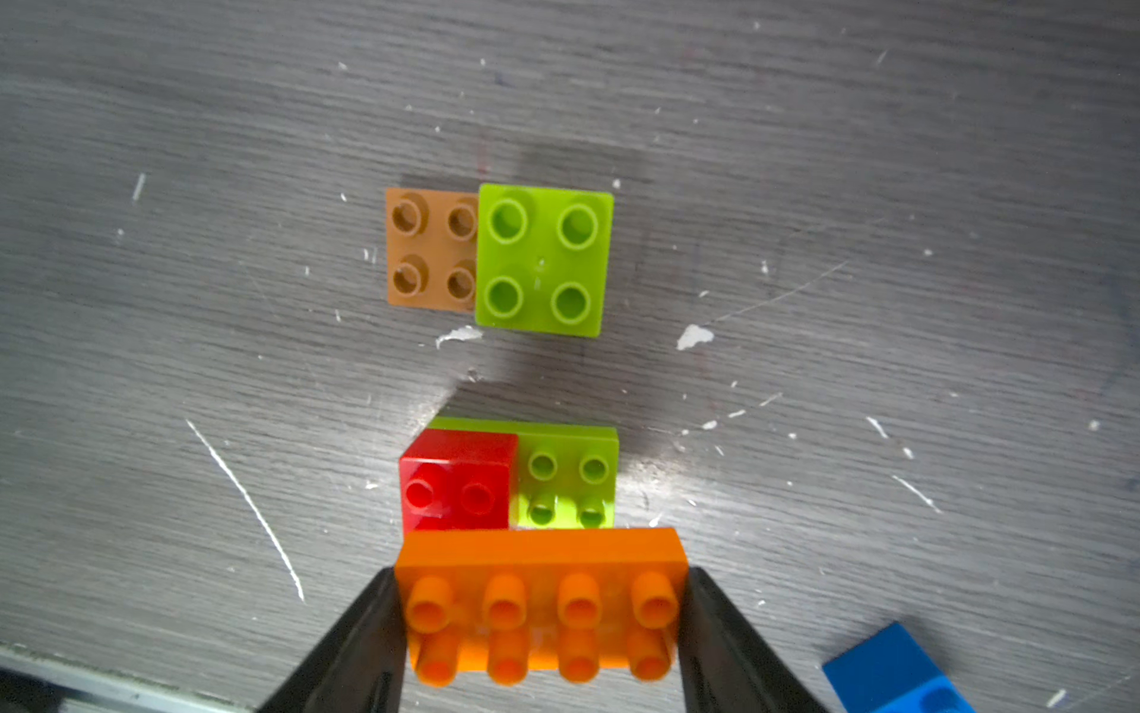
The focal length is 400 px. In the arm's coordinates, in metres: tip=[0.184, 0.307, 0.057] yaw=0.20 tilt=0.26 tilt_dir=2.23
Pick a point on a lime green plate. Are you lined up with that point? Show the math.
Lime green plate: at (568, 476)
Where the gripper would land: (558, 586)
Offset right in the picture ≈ -0.001 m
Offset up in the picture ≈ 0.010 m
Picture right, in the arm's axes = (cos(yaw), sin(yaw)) = (cos(0.20), sin(0.20)) = (0.980, 0.199)
Picture up, in the arm's axes = (-sin(yaw), cos(yaw)) = (-0.199, 0.980)
Move = offset right * picture right + offset up * picture up = -0.001 * (0.980, 0.199) + 0.010 * (-0.199, 0.980) = (-0.003, 0.010) m
Goal = tip + move = (0.184, 0.307) + (-0.003, 0.010) = (0.181, 0.317) m
Distance to move = sqrt((-0.003)^2 + 0.010^2) = 0.010 m
Lined up (within 0.02 m)? 0.010 < 0.02, so yes
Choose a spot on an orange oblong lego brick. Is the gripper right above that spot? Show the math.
Orange oblong lego brick: at (538, 607)
Where the gripper would land: (558, 586)
Offset right in the picture ≈ -0.004 m
Offset up in the picture ≈ 0.002 m
Picture right, in the arm's axes = (cos(yaw), sin(yaw)) = (cos(0.20), sin(0.20)) = (0.980, 0.199)
Picture up, in the arm's axes = (-sin(yaw), cos(yaw)) = (-0.199, 0.980)
Move = offset right * picture right + offset up * picture up = -0.004 * (0.980, 0.199) + 0.002 * (-0.199, 0.980) = (-0.004, 0.001) m
Goal = tip + move = (0.184, 0.307) + (-0.004, 0.001) = (0.180, 0.308) m
Distance to move = sqrt((-0.004)^2 + 0.001^2) = 0.004 m
Lined up (within 0.02 m)? 0.004 < 0.02, so yes
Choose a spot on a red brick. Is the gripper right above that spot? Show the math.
Red brick: at (455, 479)
Where the gripper would land: (558, 586)
Offset right in the picture ≈ -0.030 m
Offset up in the picture ≈ 0.016 m
Picture right, in the arm's axes = (cos(yaw), sin(yaw)) = (cos(0.20), sin(0.20)) = (0.980, 0.199)
Picture up, in the arm's axes = (-sin(yaw), cos(yaw)) = (-0.199, 0.980)
Move = offset right * picture right + offset up * picture up = -0.030 * (0.980, 0.199) + 0.016 * (-0.199, 0.980) = (-0.033, 0.010) m
Goal = tip + move = (0.184, 0.307) + (-0.033, 0.010) = (0.151, 0.317) m
Distance to move = sqrt((-0.033)^2 + 0.010^2) = 0.034 m
Lined up (within 0.02 m)? 0.034 >= 0.02, so no
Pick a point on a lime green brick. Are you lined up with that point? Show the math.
Lime green brick: at (541, 259)
Where the gripper would land: (558, 586)
Offset right in the picture ≈ -0.006 m
Offset up in the picture ≈ 0.071 m
Picture right, in the arm's axes = (cos(yaw), sin(yaw)) = (cos(0.20), sin(0.20)) = (0.980, 0.199)
Picture up, in the arm's axes = (-sin(yaw), cos(yaw)) = (-0.199, 0.980)
Move = offset right * picture right + offset up * picture up = -0.006 * (0.980, 0.199) + 0.071 * (-0.199, 0.980) = (-0.020, 0.068) m
Goal = tip + move = (0.184, 0.307) + (-0.020, 0.068) = (0.164, 0.375) m
Distance to move = sqrt((-0.020)^2 + 0.068^2) = 0.071 m
Lined up (within 0.02 m)? 0.071 >= 0.02, so no
